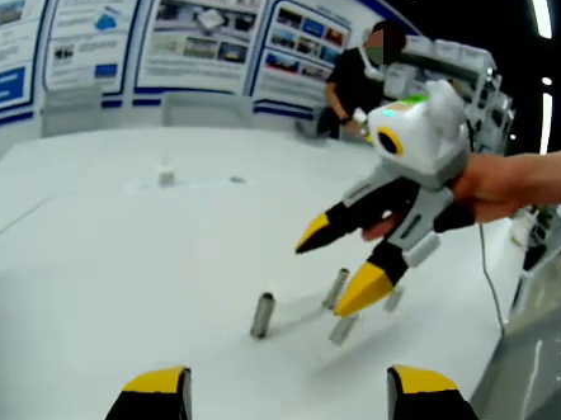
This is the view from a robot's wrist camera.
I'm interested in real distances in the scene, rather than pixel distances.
As the crow flies, the spot at column 297, row 316 to the spot at column 422, row 367 is 0.17 m.
The vector from the spot at column 249, row 76 to the spot at column 317, row 45 has a length of 0.81 m.
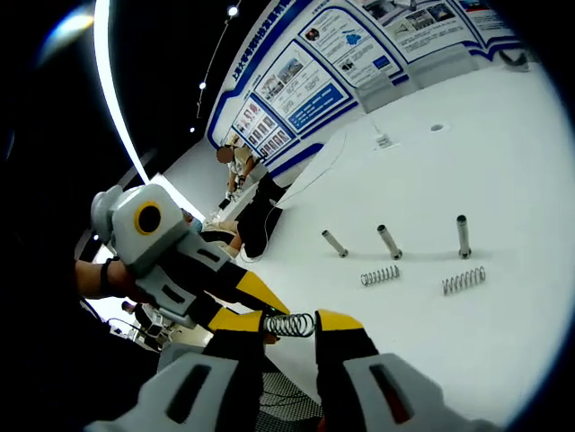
As the crow flies, the spot at column 404, row 253 to the spot at column 279, row 304 is 0.19 m.
The vector from the spot at column 337, row 236 to the spot at column 292, row 279 has a length of 0.12 m.
